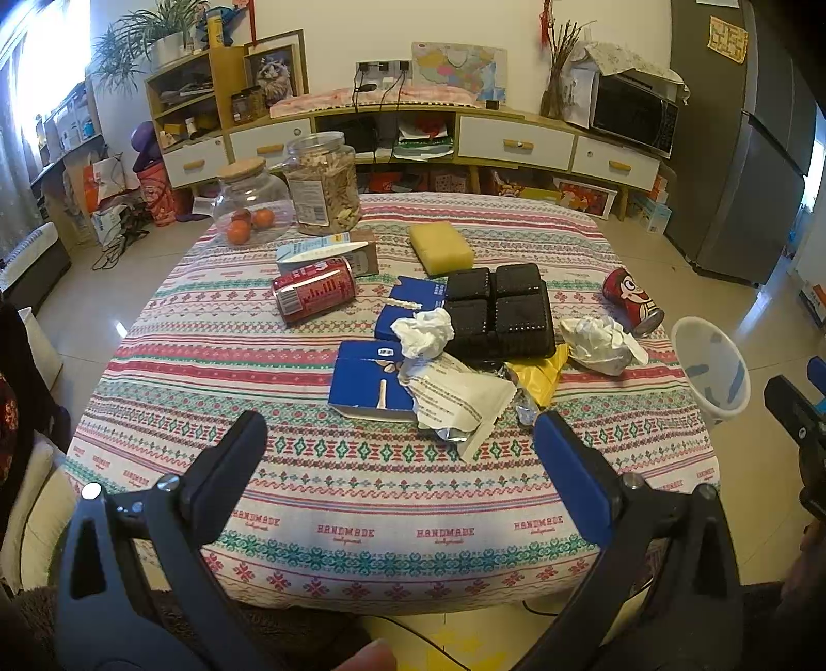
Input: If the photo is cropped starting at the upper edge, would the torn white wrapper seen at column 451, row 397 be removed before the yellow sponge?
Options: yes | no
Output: no
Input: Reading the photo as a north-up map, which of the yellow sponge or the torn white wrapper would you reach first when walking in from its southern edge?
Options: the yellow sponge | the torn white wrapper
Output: the torn white wrapper
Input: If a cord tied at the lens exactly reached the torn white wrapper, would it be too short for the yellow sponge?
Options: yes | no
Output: yes
